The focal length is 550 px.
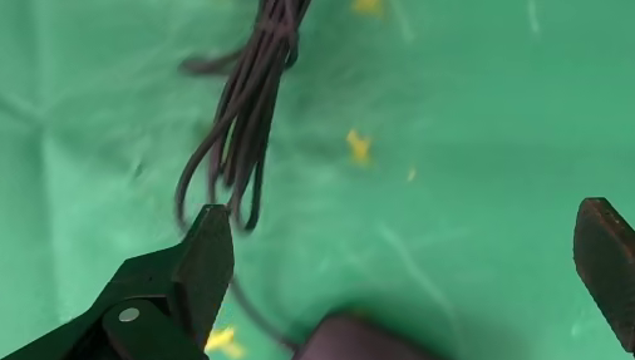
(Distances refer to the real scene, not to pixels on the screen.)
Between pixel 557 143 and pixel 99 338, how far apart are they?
0.678 feet

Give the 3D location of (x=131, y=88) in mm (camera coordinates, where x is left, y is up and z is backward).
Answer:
(64, 32, -198)

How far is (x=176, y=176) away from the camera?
0.690 ft

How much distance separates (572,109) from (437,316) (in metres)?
0.11

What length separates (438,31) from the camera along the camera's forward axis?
0.21m

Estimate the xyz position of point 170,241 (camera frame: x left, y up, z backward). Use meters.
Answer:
(0.056, -0.024, -0.217)

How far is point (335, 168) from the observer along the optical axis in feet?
0.73

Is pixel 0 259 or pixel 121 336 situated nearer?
pixel 121 336

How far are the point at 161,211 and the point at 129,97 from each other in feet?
0.14

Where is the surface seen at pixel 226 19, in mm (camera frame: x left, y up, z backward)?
(31, 57, -197)

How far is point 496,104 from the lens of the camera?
22.8 cm

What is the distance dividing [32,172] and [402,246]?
14.5 cm

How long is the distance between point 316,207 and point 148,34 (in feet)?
0.29

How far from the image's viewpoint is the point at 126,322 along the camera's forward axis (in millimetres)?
100

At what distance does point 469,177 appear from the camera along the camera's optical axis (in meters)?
0.23

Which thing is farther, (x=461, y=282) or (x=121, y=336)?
(x=461, y=282)

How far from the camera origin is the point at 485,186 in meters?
0.24

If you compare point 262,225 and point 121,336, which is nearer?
point 121,336

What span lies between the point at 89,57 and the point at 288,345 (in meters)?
0.14

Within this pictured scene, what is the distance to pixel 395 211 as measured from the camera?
23.3cm

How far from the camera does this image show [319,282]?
0.23 metres
